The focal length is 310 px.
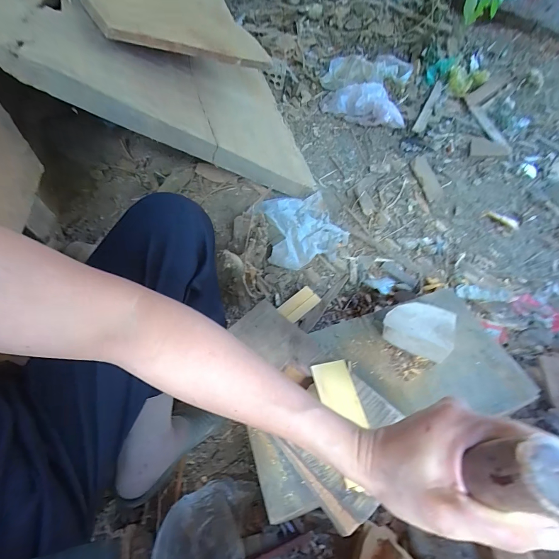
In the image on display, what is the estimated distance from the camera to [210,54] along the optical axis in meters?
0.701

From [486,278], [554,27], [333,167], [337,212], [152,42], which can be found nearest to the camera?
[152,42]

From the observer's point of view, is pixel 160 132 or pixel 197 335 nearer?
pixel 197 335

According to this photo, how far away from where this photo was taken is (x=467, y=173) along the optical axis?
101.7cm

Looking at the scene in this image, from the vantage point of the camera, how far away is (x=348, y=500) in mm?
350

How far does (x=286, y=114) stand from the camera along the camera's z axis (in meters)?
1.157

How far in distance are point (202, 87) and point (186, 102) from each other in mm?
155

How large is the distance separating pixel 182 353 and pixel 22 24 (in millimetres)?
713

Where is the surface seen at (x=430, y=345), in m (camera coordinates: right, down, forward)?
(0.244, 0.107, 0.506)

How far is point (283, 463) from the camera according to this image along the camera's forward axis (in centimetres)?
44.8

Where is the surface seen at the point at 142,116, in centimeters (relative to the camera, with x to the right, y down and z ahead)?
(-27.6, -32.8, 63.0)

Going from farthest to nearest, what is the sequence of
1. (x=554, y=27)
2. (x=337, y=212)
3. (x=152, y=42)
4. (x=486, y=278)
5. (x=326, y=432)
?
(x=554, y=27)
(x=337, y=212)
(x=486, y=278)
(x=152, y=42)
(x=326, y=432)

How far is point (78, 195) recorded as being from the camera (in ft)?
3.034

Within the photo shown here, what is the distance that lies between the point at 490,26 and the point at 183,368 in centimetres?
196.7

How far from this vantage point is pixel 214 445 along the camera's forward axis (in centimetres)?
57.1

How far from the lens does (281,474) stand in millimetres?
440

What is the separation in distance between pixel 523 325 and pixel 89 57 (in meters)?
1.062

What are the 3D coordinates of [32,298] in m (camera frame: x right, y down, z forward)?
(-0.142, 0.011, 0.179)

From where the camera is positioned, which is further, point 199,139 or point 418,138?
point 418,138

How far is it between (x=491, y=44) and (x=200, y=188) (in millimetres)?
1449

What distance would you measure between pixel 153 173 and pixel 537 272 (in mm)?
1085

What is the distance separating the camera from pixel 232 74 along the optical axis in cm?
79.9
